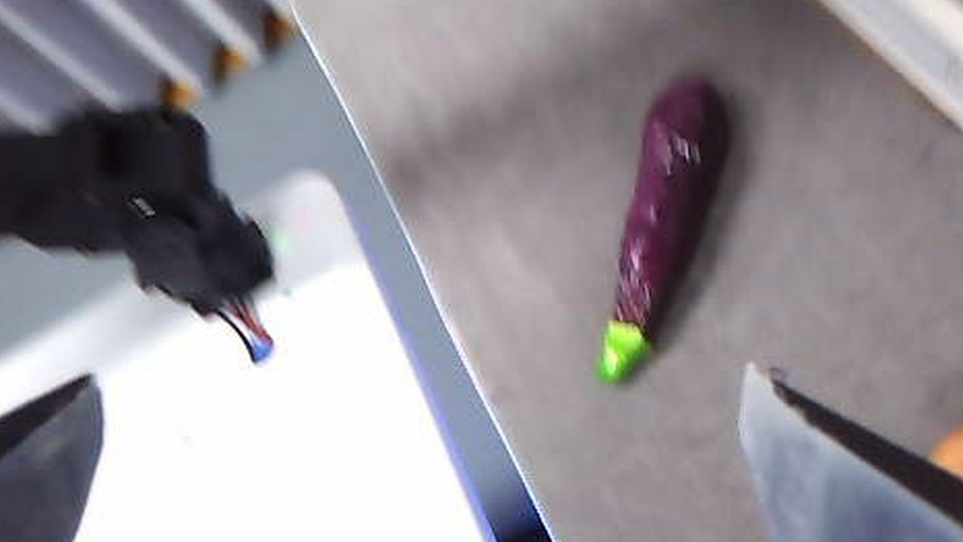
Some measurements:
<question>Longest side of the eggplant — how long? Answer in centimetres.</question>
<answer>Roughly 15.8 cm.</answer>
